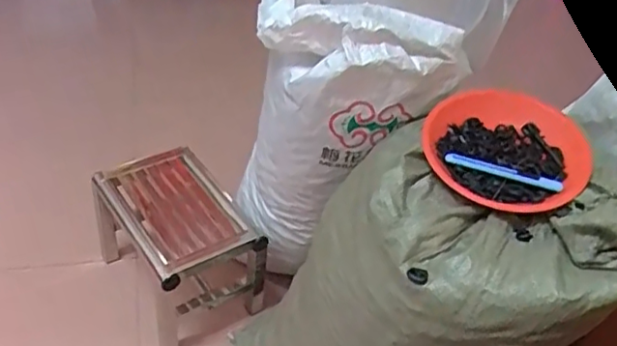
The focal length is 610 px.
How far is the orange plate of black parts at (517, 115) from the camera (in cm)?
75.0
